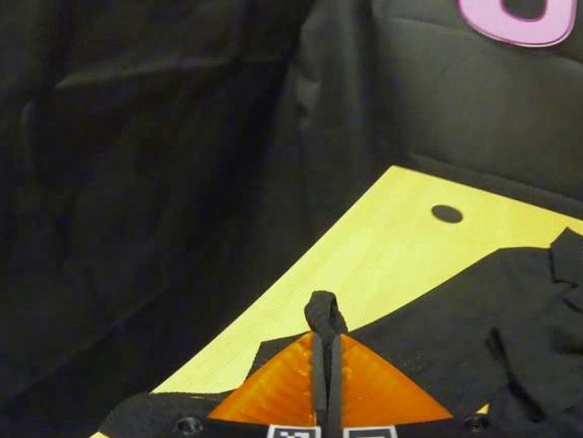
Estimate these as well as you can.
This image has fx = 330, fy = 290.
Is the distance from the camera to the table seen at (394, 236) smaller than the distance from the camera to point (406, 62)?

Yes

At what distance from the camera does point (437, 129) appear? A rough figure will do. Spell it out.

Sixty-eight centimetres

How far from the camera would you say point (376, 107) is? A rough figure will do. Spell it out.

Seventy-five centimetres

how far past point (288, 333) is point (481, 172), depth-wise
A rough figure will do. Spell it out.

Thirty-nine centimetres

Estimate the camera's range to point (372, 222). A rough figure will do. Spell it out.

Forty-four centimetres

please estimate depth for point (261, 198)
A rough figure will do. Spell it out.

Seventy-six centimetres

